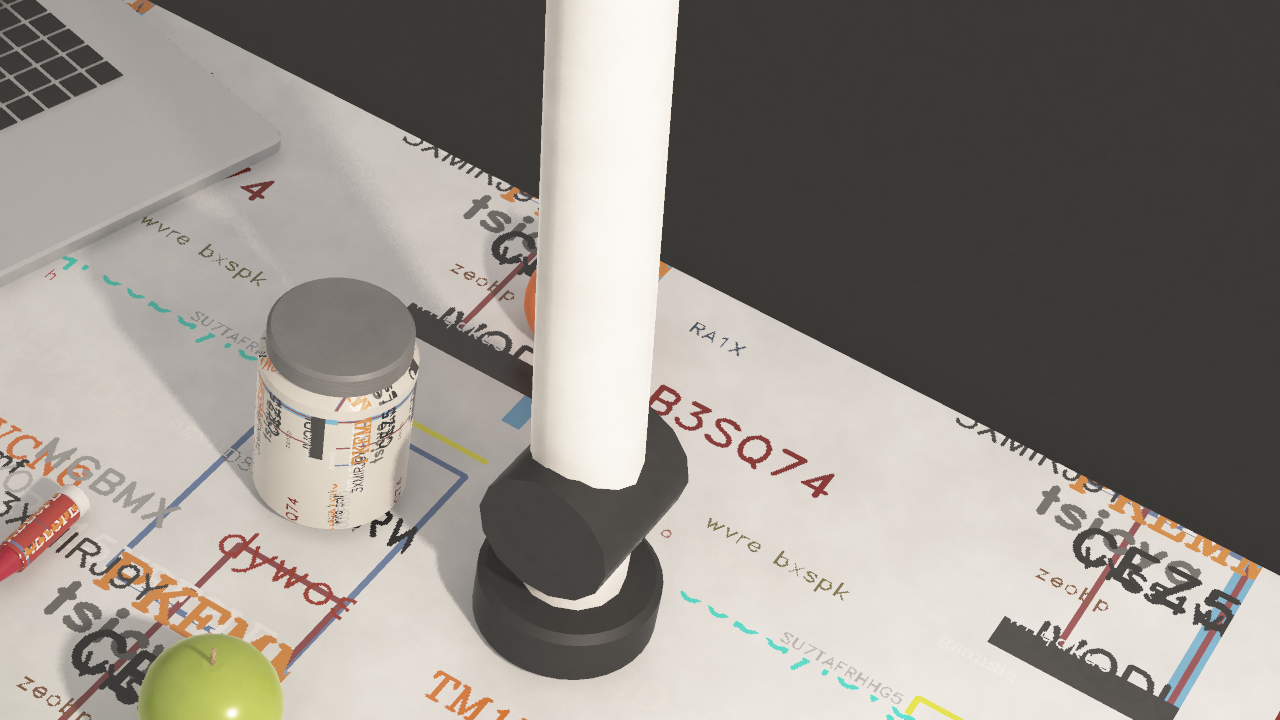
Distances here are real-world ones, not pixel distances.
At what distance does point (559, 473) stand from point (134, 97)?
18.53 inches

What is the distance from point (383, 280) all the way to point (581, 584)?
0.312m

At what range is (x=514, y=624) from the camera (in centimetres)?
134.2

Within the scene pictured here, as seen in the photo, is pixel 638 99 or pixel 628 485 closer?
pixel 638 99

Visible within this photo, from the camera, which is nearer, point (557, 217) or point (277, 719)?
point (557, 217)

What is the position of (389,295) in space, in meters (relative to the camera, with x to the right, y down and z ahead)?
(-0.128, -0.033, 1.377)

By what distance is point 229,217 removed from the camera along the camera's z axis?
1.570 metres

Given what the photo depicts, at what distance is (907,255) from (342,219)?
1.062 meters

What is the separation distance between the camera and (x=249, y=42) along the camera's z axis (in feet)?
8.672

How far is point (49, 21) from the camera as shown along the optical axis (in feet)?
5.424

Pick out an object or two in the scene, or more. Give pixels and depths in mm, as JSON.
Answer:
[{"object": "jar", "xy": [334, 403], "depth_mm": 1342}]

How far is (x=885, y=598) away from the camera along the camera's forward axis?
4.694 feet

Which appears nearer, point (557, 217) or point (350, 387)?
point (557, 217)

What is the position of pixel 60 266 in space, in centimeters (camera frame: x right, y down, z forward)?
(-32.7, -5.3, 152.2)

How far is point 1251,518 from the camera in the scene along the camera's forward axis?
236.9 cm

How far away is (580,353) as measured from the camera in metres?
1.233

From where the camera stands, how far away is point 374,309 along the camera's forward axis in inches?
53.87

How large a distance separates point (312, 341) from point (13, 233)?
26.3cm
